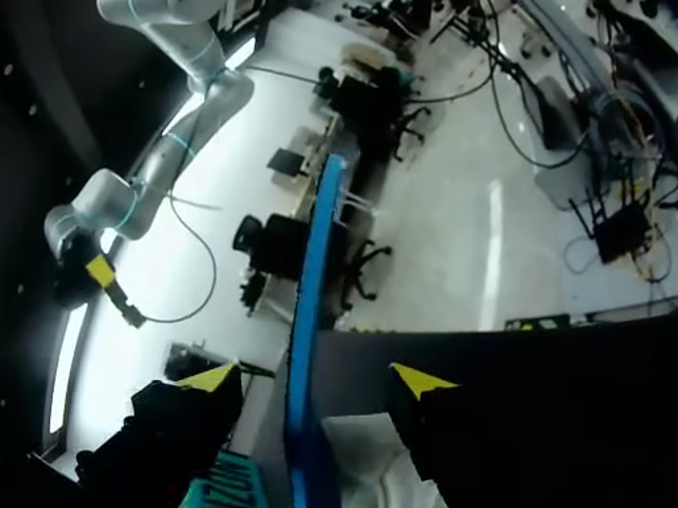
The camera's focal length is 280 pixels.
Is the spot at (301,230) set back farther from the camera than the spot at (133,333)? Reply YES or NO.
NO.
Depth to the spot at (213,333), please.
About 260 centimetres.
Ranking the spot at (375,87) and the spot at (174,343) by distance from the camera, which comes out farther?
The spot at (375,87).
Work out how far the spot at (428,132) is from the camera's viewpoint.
About 233 centimetres.
